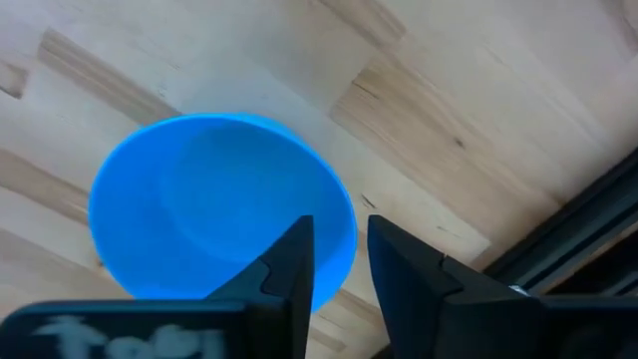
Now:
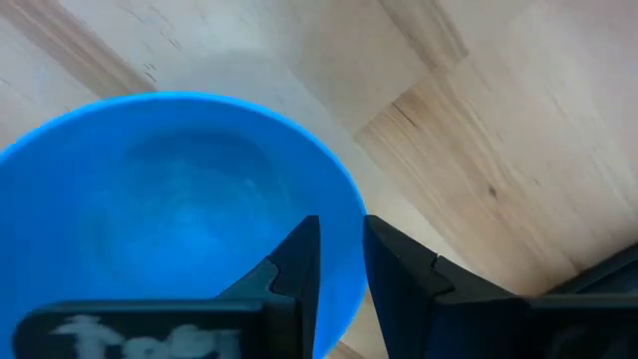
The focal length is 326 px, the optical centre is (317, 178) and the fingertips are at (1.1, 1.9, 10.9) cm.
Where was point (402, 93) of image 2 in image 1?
[359, 72]
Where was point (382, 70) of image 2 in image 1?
[338, 57]
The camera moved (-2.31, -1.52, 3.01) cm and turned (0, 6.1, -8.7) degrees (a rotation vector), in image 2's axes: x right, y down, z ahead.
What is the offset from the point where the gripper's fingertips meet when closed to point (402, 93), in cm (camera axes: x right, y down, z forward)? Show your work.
Same point in image 1: (359, 72)
Lens distortion: small
With the camera's turn undone = (359, 72) rotated by (0, -6.1, 8.7) degrees = (340, 78)
Disparity in x = 340 - 402 = -62 px
Pixels from centre = 340 - 317 = 23 px
Depth = (focal length × move right - pixels from centre × move ahead) / disparity = (326 × (-2.31) - 23 × 3.01) / (-62) = (-753.06 - 69.23) / (-62) = -822.29 / (-62) = 13.3 cm
Right of the camera = (x - centre x) × depth / focal length = (402 - 317) × 13.3 / 326 = 3.5 cm
Down from the camera = (y - centre y) × depth / focal length = (93 - 178) × 13.3 / 326 = -3.5 cm
Offset = (right, down, depth) - fingertips = (3.5, -3.5, 13.3) - (1.1, 1.9, 10.9) = (2.4, -5.4, 2.4) cm
Between the fingers? no
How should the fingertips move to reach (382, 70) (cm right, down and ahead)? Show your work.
Same point in image 1: (338, 57)
Lens distortion: small
With the camera's turn undone = (338, 57) rotated by (0, -6.1, 8.7) degrees = (321, 59)
Disparity in x = 321 - 382 = -61 px
Pixels from centre = 321 - 317 = 4 px
Depth = (focal length × move right - pixels from centre × move ahead) / disparity = (326 × (-2.31) - 4 × 3.01) / (-61) = (-753.06 - 12.04) / (-61) = -765.1 / (-61) = 12.5 cm
Right of the camera = (x - centre x) × depth / focal length = (382 - 317) × 12.5 / 326 = 2.5 cm
Down from the camera = (y - centre y) × depth / focal length = (70 - 178) × 12.5 / 326 = -4.1 cm
Offset = (right, down, depth) - fingertips = (2.5, -4.1, 12.5) - (1.1, 1.9, 10.9) = (1.4, -6.0, 1.6) cm
Between the fingers? no
